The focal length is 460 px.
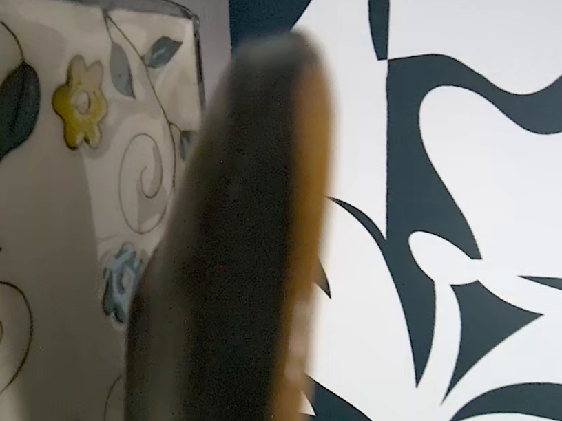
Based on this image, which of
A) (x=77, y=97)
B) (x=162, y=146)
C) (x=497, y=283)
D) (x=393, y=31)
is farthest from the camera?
(x=497, y=283)

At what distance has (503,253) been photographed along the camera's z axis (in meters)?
0.433

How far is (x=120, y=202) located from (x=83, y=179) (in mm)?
29

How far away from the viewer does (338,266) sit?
46.3 centimetres

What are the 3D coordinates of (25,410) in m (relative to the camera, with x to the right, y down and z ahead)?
(-0.090, 0.067, 0.143)

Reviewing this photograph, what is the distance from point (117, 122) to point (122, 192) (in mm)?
30

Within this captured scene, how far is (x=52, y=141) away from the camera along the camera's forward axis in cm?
15.6

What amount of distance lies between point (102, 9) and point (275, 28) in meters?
0.261

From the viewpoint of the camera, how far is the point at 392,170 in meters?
0.433

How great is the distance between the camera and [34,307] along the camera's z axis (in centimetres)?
14.7

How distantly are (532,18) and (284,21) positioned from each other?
171 millimetres

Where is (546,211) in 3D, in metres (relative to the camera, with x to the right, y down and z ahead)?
(0.191, 0.004, 0.418)

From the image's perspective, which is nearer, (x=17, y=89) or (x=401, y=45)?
(x=17, y=89)

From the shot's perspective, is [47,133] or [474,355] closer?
[47,133]

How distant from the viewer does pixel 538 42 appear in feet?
1.284

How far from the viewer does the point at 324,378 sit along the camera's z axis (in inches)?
19.54

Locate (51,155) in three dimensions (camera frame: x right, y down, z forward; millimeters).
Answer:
(-83, -19, 155)

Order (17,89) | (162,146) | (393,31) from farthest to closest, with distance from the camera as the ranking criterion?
(393,31) → (162,146) → (17,89)

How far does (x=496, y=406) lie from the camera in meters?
0.467

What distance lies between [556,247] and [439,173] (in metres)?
0.098

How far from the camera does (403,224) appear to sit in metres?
0.442

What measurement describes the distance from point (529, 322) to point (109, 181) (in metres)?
0.380

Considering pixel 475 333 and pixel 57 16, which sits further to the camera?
pixel 475 333
